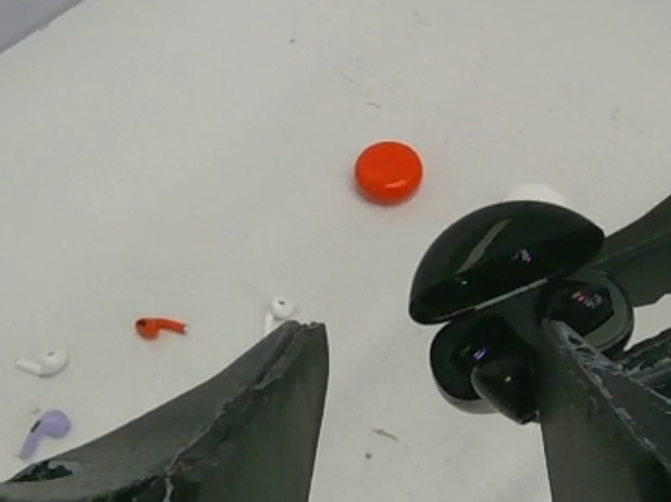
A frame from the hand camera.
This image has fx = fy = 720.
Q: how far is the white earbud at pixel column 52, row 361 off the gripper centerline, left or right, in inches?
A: 9.3 in left.
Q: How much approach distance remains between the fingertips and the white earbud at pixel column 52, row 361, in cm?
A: 14.9 cm along the approach axis.
